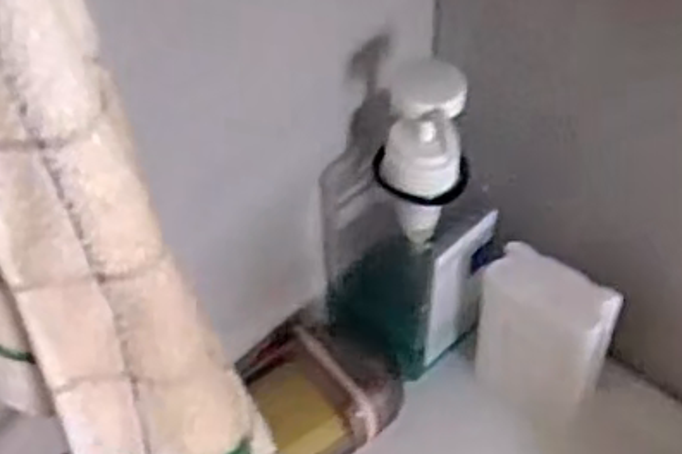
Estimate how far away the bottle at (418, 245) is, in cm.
52.5
